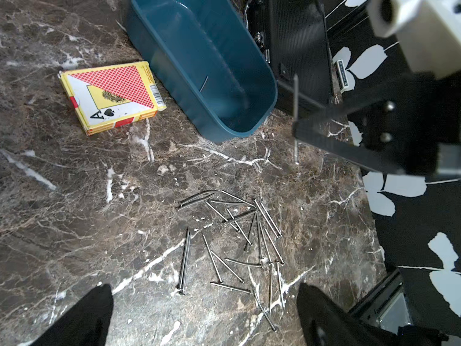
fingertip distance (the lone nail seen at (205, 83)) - 0.326 meters
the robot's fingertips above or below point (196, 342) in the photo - above
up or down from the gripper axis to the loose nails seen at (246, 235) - down
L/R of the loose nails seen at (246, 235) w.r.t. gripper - right
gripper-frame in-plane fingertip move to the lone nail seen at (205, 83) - left: 0.001 meters, then up: 0.065 meters
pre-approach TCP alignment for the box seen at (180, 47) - left: 0.041 meters, then up: 0.115 meters
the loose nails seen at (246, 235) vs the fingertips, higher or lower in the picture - higher
